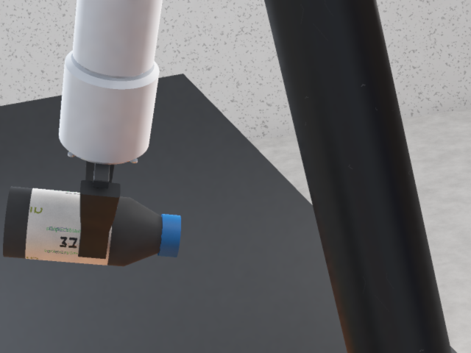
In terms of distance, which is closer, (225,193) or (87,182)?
(87,182)

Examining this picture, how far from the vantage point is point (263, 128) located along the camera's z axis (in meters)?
3.87

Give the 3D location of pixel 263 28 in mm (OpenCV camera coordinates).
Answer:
(114, -595, 3746)

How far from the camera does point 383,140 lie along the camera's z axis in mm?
411

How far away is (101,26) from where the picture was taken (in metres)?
0.55

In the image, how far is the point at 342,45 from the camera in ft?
1.31

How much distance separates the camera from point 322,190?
0.42 m

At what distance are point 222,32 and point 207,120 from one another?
85.79 inches

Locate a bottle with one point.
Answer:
[59, 229]

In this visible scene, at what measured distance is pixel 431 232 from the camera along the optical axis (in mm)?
2735

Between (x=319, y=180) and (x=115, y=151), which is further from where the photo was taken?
(x=115, y=151)

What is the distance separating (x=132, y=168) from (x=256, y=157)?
188mm

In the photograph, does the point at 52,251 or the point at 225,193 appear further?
the point at 225,193

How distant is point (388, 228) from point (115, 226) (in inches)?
10.55

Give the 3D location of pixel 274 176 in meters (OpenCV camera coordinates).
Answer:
(0.054, 0.001, 1.282)

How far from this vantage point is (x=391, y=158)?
0.41 meters

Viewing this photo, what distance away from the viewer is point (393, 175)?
41.5 centimetres
